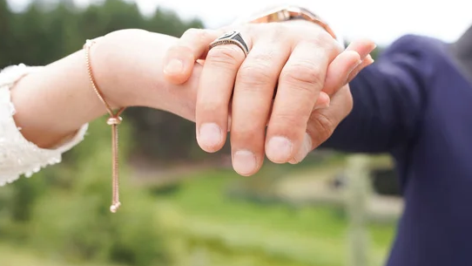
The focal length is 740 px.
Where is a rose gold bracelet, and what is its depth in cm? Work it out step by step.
Position in the image: (110, 121)
Opposite edges: (91, 39), (115, 212)
Apparent size = √((115 − 91)² + (212 − 39)²) = 175 px
Actual size ≈ 11.0 cm
Distance = focal length × actual size ÷ apparent size = 740 × 11.0 ÷ 175 = 46.5 cm
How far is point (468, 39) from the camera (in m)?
0.60
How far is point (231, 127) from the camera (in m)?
0.40
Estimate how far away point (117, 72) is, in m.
0.45
